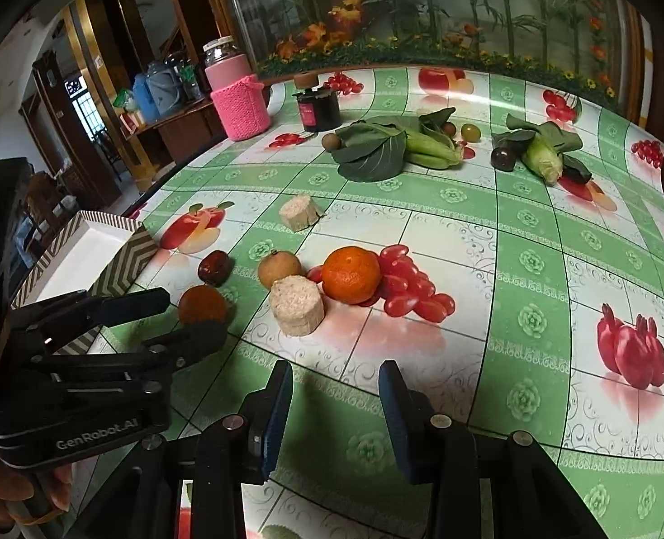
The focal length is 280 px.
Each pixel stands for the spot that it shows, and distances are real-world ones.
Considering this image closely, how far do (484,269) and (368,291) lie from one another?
0.266 ft

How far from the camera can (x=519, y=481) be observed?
42mm

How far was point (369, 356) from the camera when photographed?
140mm

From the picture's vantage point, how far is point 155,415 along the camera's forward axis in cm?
7.5

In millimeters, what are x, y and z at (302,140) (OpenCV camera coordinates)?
(-40, -179, 356)

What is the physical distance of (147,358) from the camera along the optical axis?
9.3cm

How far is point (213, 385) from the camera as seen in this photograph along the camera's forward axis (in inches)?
5.59

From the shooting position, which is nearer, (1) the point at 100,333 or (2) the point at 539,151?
(1) the point at 100,333

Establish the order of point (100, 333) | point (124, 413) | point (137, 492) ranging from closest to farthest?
point (137, 492) → point (124, 413) → point (100, 333)

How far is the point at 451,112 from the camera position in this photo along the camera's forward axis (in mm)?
276

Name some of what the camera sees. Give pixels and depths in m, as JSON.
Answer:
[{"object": "pale chunk", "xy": [296, 305], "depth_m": 0.148}]

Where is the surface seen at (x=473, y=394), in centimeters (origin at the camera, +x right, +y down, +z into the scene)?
(7.0, 6.0, 11.5)

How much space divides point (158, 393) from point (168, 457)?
26 mm

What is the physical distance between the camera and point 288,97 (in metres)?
0.496

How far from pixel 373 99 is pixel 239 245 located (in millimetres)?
370

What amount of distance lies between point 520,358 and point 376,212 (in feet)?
0.490

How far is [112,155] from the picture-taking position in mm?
2918

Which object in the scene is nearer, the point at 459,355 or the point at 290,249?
the point at 459,355
